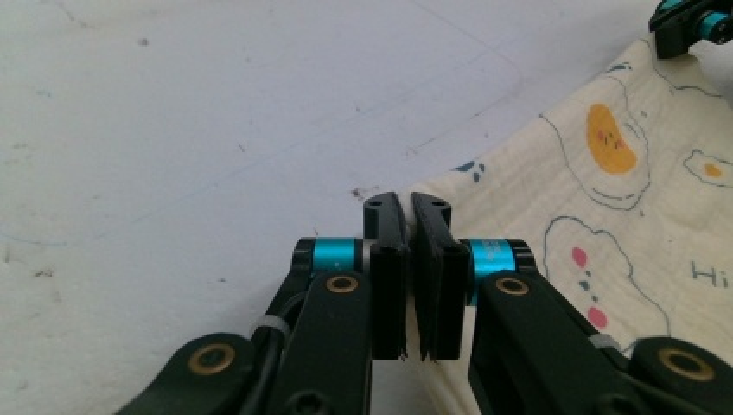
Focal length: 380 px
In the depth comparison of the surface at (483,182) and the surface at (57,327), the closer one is the surface at (57,327).
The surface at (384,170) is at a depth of eighteen centimetres.
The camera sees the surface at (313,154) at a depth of eighteen centimetres.
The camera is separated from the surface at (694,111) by twenty-five centimetres.
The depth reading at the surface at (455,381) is ten centimetres.
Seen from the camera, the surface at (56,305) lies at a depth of twelve centimetres.
